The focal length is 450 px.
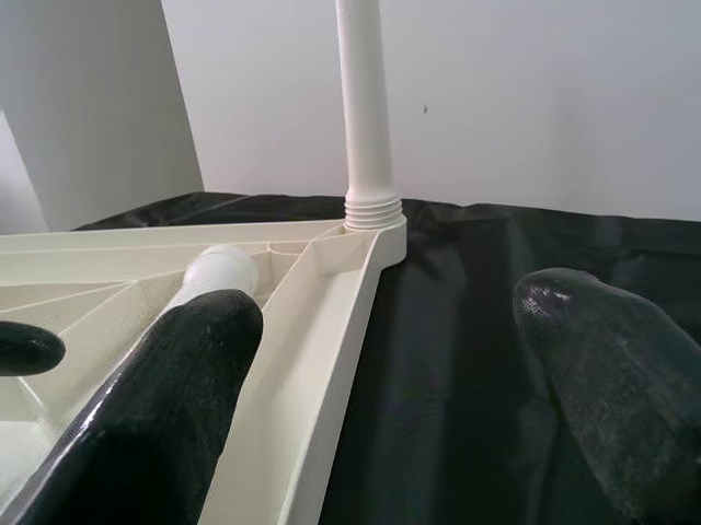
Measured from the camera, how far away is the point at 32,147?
857mm

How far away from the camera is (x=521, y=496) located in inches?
6.31

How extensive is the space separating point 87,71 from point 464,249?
0.851m

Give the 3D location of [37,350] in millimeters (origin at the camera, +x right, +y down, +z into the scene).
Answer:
(-129, 38, 181)

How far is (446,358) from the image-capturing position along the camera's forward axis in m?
0.253

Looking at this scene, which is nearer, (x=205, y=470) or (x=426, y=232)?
(x=205, y=470)

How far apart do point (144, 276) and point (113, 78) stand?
2.328 feet

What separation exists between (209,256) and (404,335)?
0.484 ft

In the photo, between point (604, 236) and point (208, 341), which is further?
point (604, 236)

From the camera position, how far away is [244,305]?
92 millimetres

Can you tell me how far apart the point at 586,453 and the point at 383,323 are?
22.1 centimetres

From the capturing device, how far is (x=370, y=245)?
0.350 m

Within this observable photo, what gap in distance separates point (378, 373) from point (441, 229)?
29.2 centimetres

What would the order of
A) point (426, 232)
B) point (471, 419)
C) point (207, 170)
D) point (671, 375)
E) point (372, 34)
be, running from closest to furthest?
point (671, 375) < point (471, 419) < point (372, 34) < point (426, 232) < point (207, 170)

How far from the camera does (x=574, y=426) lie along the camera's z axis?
0.078m

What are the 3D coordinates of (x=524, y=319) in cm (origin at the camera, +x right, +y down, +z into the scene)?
(3.7, 1.3, 9.5)

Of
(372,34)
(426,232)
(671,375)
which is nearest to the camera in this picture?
(671,375)

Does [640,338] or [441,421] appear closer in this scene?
[640,338]

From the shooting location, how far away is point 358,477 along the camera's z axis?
0.564 ft

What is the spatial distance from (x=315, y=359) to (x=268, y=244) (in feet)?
0.475

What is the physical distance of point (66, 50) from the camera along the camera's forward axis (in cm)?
85.2

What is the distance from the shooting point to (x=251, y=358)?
9.3cm

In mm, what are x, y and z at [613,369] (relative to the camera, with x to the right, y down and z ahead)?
(40, 17, 69)
